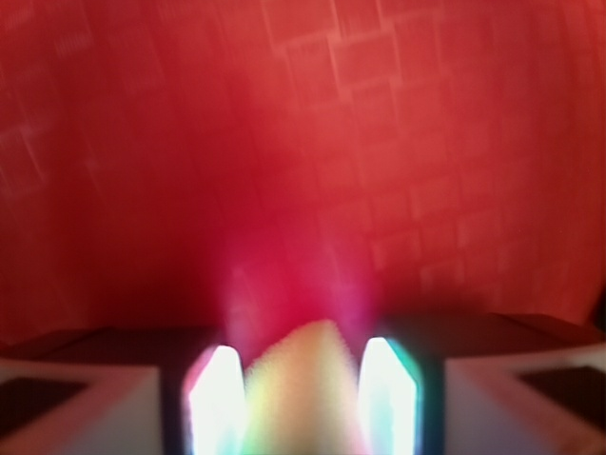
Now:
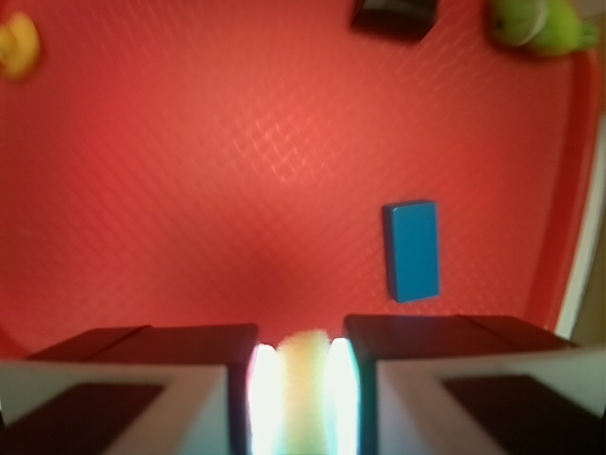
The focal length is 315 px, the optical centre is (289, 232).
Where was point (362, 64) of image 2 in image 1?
out of view
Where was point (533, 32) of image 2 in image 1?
out of view
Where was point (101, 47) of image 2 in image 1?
out of view
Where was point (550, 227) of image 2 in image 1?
out of view
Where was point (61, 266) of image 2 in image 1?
out of view
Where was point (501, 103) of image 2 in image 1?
out of view
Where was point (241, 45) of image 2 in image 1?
out of view
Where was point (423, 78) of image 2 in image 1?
out of view
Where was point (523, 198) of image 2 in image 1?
out of view
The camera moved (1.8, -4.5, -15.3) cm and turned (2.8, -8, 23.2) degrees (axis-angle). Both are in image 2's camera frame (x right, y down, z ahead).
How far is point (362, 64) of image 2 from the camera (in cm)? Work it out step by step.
Same point in image 1: out of view, so can't triangulate
Depth ~ 18.4 cm
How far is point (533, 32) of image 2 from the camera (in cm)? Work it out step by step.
Same point in image 1: out of view, so can't triangulate
Depth ~ 16.2 cm
